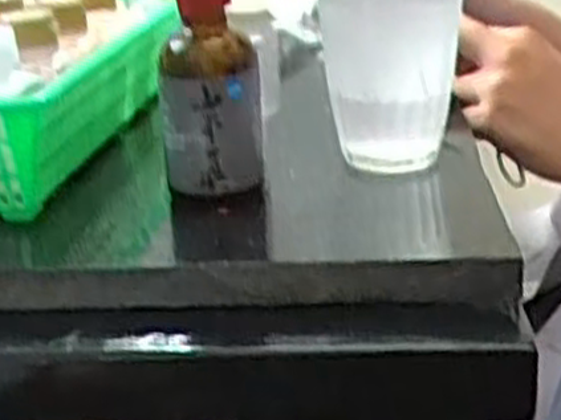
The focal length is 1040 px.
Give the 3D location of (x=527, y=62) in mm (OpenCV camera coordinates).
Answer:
(141, -84, 603)

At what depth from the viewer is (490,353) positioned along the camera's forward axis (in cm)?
36.5

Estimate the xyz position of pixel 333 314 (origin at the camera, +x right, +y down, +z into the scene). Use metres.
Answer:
(0.020, 0.039, 0.390)

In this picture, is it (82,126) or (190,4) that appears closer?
(190,4)

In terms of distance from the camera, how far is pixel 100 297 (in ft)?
1.294

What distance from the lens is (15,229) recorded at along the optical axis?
44.0cm

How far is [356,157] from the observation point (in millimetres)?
489

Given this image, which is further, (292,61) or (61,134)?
(292,61)

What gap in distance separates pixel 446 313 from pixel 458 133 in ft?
0.778

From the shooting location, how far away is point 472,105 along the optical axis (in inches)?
23.76

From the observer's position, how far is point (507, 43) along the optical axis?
622 millimetres

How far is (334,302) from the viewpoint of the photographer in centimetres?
39.3

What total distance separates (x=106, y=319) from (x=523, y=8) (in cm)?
51.4

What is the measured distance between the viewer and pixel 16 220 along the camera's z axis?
442mm

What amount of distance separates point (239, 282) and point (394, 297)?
0.058 metres

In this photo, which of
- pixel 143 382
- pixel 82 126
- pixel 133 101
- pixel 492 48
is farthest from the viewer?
pixel 492 48

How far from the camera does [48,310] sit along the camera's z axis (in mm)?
395

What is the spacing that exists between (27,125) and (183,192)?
7.2 centimetres

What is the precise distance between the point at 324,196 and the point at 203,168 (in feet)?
0.194

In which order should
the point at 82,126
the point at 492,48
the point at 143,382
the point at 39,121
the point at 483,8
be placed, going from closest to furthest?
the point at 143,382
the point at 39,121
the point at 82,126
the point at 492,48
the point at 483,8

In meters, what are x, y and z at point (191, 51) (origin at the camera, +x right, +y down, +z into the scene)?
(-0.037, -0.066, 0.430)

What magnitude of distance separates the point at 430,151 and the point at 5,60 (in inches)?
7.70

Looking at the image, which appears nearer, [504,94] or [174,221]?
[174,221]
